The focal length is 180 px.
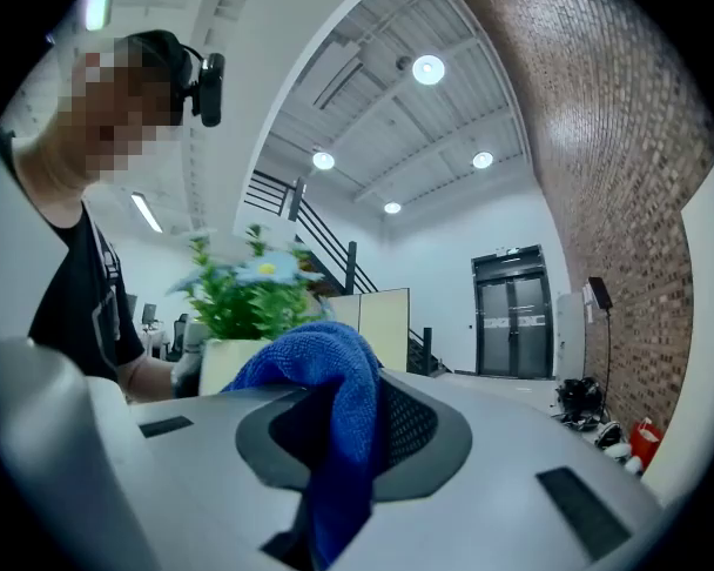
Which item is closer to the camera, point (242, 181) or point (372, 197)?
point (242, 181)

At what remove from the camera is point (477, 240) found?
4.72 m

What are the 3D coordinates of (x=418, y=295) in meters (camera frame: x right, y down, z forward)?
(2.127, 0.345, 5.937)

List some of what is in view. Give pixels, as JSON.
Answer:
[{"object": "cloth", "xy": [355, 412]}, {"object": "pot", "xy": [223, 364]}]

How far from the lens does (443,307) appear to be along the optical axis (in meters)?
5.24

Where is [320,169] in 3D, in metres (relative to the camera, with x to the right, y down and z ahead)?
(-1.247, -3.897, 5.307)

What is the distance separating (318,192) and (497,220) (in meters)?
5.75

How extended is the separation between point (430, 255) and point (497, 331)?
3207mm

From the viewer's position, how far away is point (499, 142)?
3450 mm

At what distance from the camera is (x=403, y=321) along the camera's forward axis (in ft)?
7.95

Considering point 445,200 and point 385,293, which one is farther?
point 445,200

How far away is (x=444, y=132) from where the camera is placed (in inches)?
145.75

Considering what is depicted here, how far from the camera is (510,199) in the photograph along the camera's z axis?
13.071ft

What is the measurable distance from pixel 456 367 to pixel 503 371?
4.372ft

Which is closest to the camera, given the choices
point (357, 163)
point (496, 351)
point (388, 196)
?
point (496, 351)

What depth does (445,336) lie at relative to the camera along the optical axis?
500.7 centimetres

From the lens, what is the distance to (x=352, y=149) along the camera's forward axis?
15.295ft

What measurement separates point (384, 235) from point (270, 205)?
4896 mm
